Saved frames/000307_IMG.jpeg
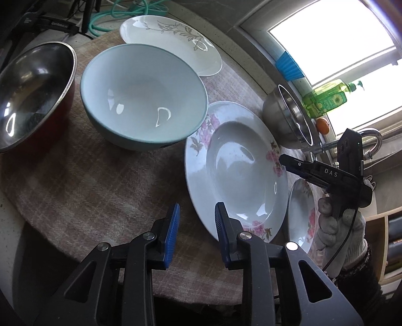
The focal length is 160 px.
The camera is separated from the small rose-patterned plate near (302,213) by 30.3cm.
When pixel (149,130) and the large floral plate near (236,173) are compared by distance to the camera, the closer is pixel (149,130).
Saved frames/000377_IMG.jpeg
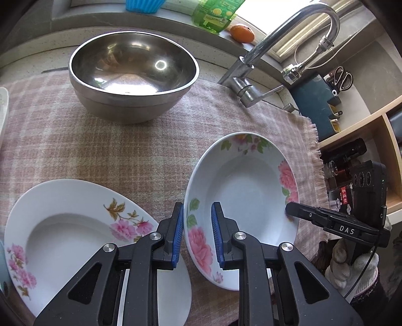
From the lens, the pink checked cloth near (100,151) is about 14.4cm away.
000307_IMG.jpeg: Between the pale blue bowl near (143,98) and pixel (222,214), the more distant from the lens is the pale blue bowl near (143,98).
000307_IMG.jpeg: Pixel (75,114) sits 11.5cm from the camera.
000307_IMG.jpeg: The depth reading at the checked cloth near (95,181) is 11.8cm.
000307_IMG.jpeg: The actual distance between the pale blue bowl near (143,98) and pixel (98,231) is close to 13.3cm.
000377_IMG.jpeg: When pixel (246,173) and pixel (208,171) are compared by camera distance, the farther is pixel (246,173).
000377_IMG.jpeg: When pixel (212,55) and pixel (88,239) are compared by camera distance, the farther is pixel (212,55).
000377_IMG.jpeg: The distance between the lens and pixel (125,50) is 14.3cm.
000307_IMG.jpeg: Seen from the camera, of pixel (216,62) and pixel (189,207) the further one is pixel (216,62).
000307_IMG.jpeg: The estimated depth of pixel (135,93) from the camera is 13.1cm.
